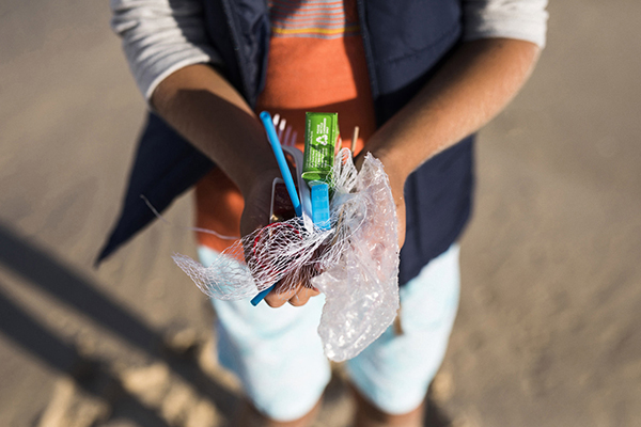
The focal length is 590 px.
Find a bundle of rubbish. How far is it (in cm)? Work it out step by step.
Position in the image: (321, 241)
Edges: (318, 113), (331, 359)
Size in pixels = √((331 − 318)² + (359 − 113)²) = 246 px
Real size ≈ 22.1 cm
Depth = focal length × real size / size in pixels = 590 × 22.1 / 246 = 53.0 cm
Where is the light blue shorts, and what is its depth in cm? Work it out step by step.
Position in the image: (301, 358)
Edges: (220, 362), (451, 328)
Size in pixels = √((451 − 220)² + (362 − 328)²) = 233 px
Real size ≈ 31.3 cm
Depth = focal length × real size / size in pixels = 590 × 31.3 / 233 = 79.3 cm
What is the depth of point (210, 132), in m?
0.60
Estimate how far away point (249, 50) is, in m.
0.62
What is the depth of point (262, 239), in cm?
51.3
